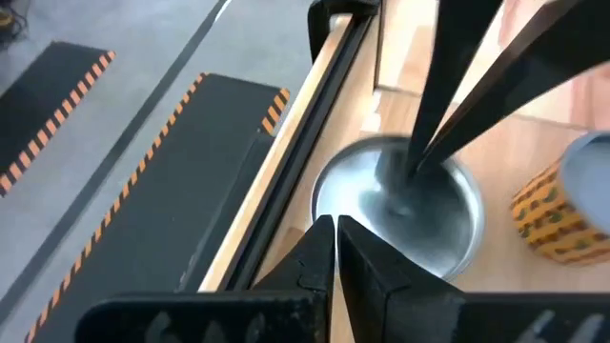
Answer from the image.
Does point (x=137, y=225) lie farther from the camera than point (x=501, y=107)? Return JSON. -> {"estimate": true}
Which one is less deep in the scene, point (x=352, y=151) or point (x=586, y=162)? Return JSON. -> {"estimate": "point (x=352, y=151)"}
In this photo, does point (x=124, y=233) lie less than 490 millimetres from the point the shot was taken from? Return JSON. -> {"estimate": false}
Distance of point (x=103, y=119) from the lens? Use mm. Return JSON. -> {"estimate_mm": 1475}
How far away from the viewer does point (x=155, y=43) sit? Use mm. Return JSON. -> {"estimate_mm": 1666}
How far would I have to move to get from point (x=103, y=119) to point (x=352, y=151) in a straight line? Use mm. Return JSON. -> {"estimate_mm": 1692}
